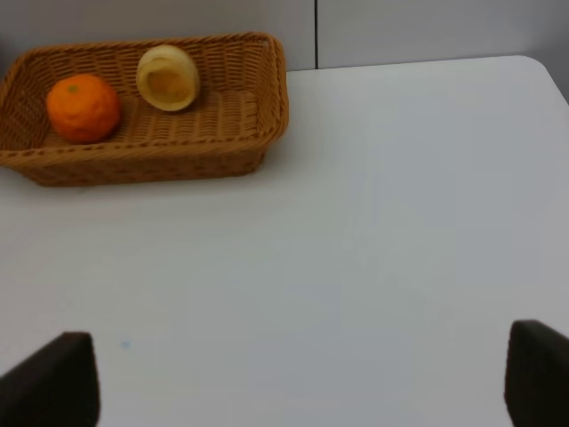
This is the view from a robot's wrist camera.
A string stretched from pixel (148, 111) to the pale fruit located at (168, 77) would measure 6.2 centimetres.
A string stretched from pixel (439, 85) to pixel (484, 311) would measure 30.3 centimetres.
A string stretched from pixel (544, 209) to pixel (469, 93) would measure 18.2 centimetres.
